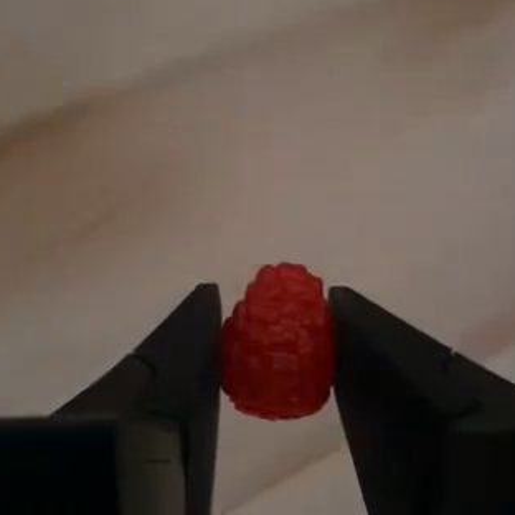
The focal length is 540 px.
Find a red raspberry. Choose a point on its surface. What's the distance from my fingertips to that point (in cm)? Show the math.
Where the fingertips would meet: pixel (274, 316), depth ≈ 11.0 cm
Red raspberry: pixel (278, 332), depth ≈ 9.4 cm
Ahead = object depth - fingertip depth = 9.4 - 11.0 = -1.6 cm
Right of the fingertips ≈ -0.1 cm
Down from the fingertips ≈ 0.0 cm
Distance = sqrt(ahead^2 + right^2 + down^2) = sqrt((-1.6)^2 + (-0.1)^2 + 0.0^2) = 1.6 cm
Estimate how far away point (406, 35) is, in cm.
16.4
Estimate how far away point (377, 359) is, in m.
0.078
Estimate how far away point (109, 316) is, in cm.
15.3
